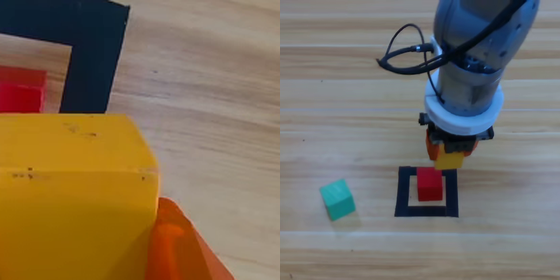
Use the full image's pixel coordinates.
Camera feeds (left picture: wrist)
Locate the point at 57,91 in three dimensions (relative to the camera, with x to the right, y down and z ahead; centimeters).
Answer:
(-3.5, -2.1, 22.7)

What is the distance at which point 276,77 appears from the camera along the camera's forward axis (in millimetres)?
240

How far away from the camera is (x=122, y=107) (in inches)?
9.20

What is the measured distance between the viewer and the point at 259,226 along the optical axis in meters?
0.26

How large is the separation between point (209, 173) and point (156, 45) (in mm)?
63

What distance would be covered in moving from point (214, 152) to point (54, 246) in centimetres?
13.4

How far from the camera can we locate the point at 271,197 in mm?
256

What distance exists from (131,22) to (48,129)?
0.327 feet

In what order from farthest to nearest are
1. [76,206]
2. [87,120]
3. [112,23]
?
[112,23] > [87,120] > [76,206]

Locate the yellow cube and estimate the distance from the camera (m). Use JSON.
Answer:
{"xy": [66, 207], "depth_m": 0.121}

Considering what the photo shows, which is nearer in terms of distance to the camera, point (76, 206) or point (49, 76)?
point (76, 206)

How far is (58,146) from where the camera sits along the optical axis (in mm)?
129

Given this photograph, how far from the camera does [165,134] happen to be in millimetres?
240

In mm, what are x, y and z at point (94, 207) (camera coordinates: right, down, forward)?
(-11, 16, 122)

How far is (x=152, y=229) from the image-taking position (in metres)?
0.13

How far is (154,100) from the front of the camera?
235 mm

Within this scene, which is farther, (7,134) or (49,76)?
(49,76)

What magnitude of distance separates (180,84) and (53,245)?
0.414 ft
